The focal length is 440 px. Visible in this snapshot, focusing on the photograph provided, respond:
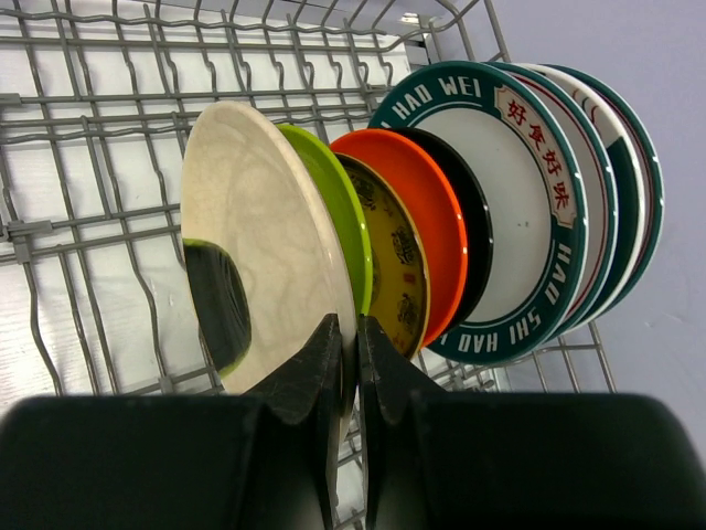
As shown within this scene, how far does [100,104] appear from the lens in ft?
0.98

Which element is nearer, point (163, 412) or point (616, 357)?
point (163, 412)

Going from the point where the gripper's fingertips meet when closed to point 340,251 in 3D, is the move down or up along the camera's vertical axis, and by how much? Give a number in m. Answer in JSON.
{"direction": "up", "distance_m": 0.024}

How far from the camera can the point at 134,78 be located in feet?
1.02

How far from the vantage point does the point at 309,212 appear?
5.28 inches

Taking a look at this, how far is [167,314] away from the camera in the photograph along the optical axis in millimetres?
294

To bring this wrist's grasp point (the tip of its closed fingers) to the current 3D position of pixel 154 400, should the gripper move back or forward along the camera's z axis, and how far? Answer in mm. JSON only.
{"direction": "back", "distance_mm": 115}

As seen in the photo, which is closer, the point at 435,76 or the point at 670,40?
the point at 435,76

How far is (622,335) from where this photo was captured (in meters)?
0.37

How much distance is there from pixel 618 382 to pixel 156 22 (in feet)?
1.57

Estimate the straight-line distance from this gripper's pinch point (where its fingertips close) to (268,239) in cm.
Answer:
6.5

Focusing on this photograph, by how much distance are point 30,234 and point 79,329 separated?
0.07 metres

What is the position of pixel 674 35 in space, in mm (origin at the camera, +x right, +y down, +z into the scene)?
(233, -163, 309)

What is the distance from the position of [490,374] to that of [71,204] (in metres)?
0.37

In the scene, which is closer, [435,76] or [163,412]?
[163,412]

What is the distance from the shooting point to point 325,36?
398mm

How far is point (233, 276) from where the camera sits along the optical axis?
0.22 metres

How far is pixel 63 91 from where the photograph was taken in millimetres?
290

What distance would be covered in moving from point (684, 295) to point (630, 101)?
0.16m

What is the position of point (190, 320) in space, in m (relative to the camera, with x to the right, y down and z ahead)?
(-0.110, 0.040, 0.300)

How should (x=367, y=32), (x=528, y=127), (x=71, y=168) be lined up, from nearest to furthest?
(x=528, y=127) < (x=71, y=168) < (x=367, y=32)

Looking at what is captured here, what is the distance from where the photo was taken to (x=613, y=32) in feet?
1.12

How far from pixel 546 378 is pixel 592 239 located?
23.0 cm

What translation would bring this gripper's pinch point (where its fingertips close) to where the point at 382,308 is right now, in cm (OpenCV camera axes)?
(2.0, 0.7, 11.9)

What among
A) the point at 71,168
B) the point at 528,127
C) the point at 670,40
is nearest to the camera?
the point at 528,127

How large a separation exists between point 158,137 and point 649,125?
0.37m

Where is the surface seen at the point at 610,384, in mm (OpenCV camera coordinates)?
(222, 103, 366)
